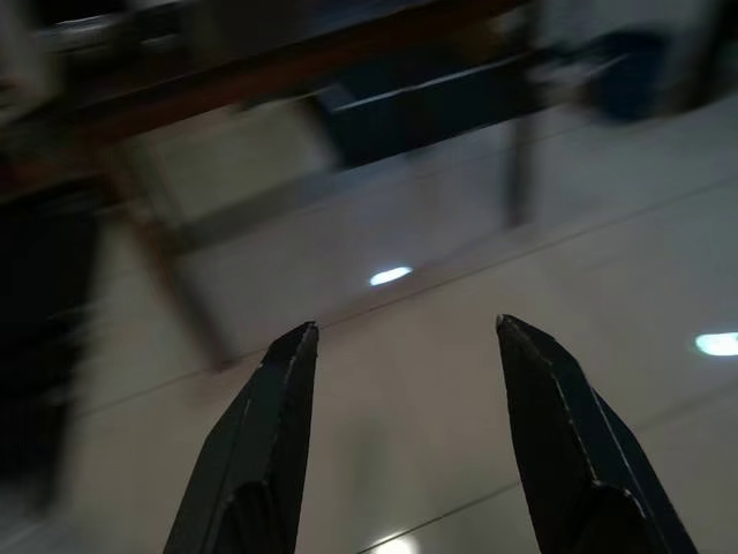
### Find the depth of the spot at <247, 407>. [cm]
Around 7.9 centimetres.

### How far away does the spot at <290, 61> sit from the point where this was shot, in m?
Depth: 0.824 metres.

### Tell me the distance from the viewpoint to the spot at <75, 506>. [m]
The depth is 0.947 metres.

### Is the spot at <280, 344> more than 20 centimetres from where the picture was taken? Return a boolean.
false

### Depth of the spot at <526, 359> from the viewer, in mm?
96 millimetres or so.

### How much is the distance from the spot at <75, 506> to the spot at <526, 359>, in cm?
About 114.2 centimetres apart.

